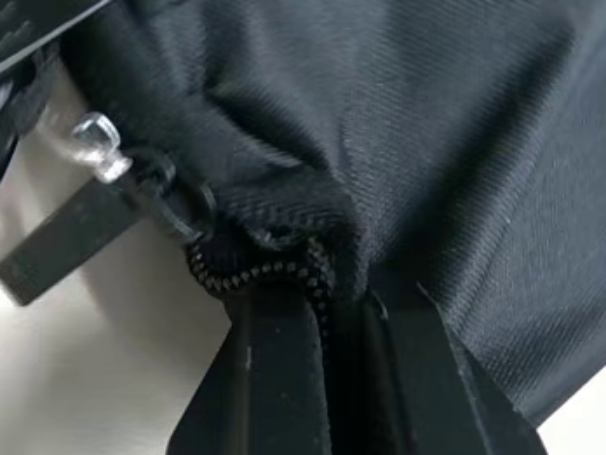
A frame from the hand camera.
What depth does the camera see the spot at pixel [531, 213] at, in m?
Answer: 0.117 meters
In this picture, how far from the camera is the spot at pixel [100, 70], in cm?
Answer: 8.2 centimeters
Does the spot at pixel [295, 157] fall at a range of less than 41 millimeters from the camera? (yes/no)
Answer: no
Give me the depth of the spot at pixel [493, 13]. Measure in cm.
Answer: 10.8 centimeters
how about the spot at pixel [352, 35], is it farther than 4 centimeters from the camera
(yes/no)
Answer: yes
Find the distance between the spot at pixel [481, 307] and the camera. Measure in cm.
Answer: 10.9 centimeters
